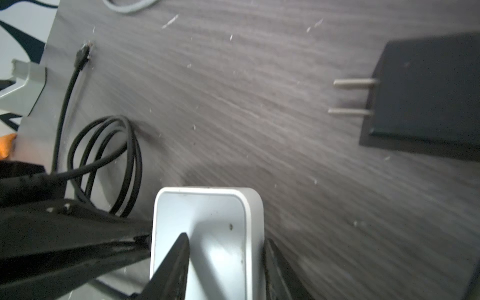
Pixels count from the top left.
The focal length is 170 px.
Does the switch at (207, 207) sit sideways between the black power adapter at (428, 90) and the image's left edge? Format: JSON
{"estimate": "yes"}
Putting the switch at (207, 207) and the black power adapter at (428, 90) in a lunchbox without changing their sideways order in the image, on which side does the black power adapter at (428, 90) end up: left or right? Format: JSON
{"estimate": "right"}
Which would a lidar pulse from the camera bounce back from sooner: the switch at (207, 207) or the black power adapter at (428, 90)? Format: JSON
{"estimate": "the black power adapter"}
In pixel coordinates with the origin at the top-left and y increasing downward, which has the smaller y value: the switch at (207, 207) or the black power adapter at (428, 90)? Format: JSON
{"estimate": "the black power adapter"}
